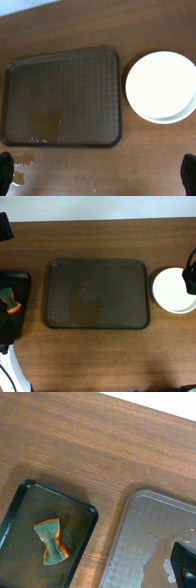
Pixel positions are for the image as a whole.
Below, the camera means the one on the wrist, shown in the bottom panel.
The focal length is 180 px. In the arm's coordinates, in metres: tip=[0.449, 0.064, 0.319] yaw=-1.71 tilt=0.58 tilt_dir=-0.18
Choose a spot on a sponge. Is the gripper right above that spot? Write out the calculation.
Sponge: at (51, 548)
Where the gripper would land: (80, 521)
Offset right in the image ≈ -0.064 m
Offset up in the image ≈ -0.060 m
Image right, in the arm's axes = (cos(yaw), sin(yaw)) = (cos(-1.71), sin(-1.71)) = (-0.139, -0.990)
Image up, in the arm's axes = (-sin(yaw), cos(yaw)) = (0.990, -0.139)
Move = offset right × image right + offset up × image up = -0.064 × (-0.139, -0.990) + (-0.060) × (0.990, -0.139) = (-0.051, 0.072) m
Goal = tip + move = (0.449, 0.064) + (-0.051, 0.072) = (0.398, 0.136) m
Distance to move = √((-0.051)² + 0.072²) = 0.088 m
Lined up (within 0.02 m)? 0.088 ≥ 0.02, so no
